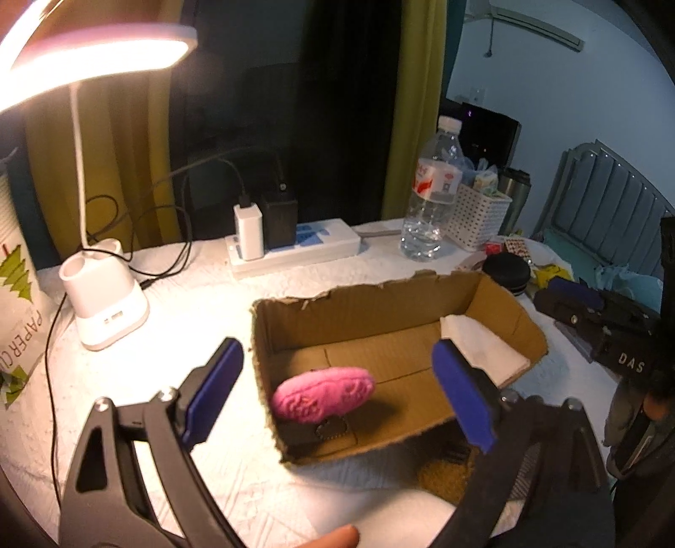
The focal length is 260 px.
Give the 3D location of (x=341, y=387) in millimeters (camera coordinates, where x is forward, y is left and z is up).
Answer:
(162, -4, -77)

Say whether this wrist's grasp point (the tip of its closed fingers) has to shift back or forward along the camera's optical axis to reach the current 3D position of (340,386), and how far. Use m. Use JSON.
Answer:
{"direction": "forward", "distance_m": 0.032}

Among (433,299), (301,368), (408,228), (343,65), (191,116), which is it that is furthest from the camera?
(343,65)

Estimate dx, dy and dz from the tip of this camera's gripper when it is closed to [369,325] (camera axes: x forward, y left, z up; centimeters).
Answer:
(12.3, -3.4, -1.8)

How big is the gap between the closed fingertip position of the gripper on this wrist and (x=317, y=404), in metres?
0.06

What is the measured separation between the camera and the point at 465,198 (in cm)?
42.1

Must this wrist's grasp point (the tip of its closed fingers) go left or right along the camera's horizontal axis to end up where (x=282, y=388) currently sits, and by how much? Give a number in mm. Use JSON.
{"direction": "left", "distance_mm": 35}

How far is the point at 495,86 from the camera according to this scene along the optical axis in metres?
1.30

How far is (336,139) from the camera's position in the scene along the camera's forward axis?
871mm

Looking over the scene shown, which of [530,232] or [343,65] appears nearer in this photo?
[343,65]

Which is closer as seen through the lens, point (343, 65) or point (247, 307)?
point (247, 307)

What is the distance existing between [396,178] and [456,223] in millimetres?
543

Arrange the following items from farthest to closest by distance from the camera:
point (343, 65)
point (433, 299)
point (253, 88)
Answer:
point (343, 65) → point (253, 88) → point (433, 299)

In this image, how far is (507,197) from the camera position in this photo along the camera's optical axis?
0.41 metres

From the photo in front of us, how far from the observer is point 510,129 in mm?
1226

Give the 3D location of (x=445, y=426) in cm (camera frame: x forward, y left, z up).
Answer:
(19.0, -10.1, -14.1)

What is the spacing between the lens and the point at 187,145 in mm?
528

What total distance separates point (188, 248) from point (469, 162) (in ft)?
1.60

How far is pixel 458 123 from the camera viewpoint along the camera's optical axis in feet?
0.93

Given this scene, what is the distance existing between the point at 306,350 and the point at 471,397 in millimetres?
185

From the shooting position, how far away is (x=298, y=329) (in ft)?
0.74

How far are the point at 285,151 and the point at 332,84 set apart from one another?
0.30 meters

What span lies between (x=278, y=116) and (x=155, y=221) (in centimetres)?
50.0

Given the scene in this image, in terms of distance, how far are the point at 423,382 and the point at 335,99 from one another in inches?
35.61

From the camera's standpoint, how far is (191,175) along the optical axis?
58.7cm

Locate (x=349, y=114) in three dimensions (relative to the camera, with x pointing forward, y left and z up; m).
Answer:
(0.841, -0.054, 0.593)

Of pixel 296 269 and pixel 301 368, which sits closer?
pixel 301 368
